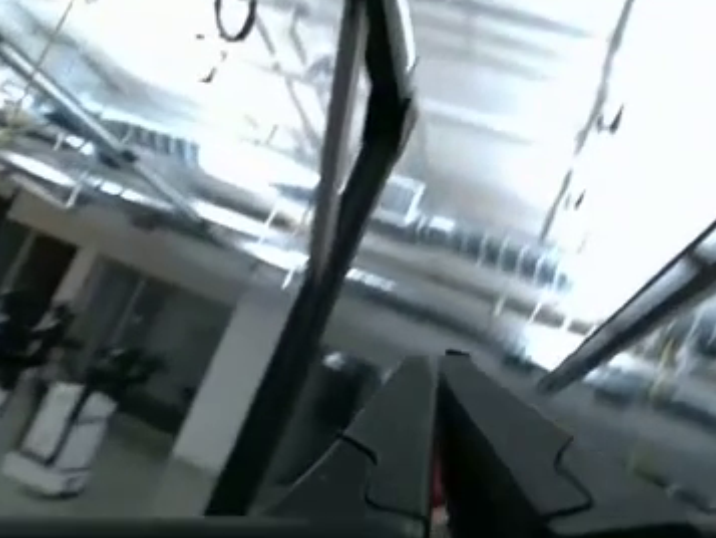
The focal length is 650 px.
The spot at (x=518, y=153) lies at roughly 349 cm from the camera.
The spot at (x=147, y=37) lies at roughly 387 cm from the camera.
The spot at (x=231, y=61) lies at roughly 377 cm from the camera.
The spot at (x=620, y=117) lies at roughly 289 cm from the camera.
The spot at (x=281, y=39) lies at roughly 337 cm from the camera.
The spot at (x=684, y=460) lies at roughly 477 cm from the camera.
